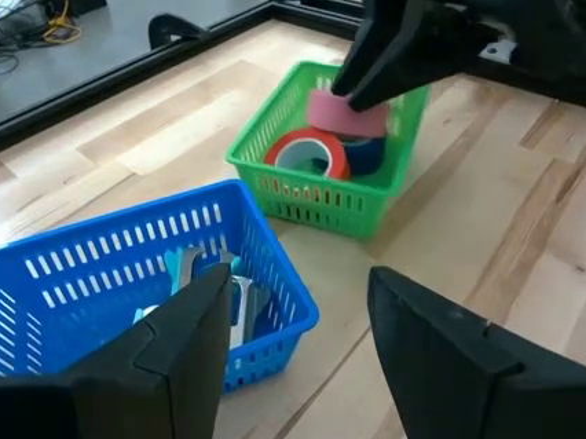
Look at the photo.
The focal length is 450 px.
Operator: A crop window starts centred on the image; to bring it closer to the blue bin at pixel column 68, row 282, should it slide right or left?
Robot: left
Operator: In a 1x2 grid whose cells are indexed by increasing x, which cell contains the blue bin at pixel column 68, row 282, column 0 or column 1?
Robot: column 0
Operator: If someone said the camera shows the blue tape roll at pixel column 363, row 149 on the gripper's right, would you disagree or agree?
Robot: agree
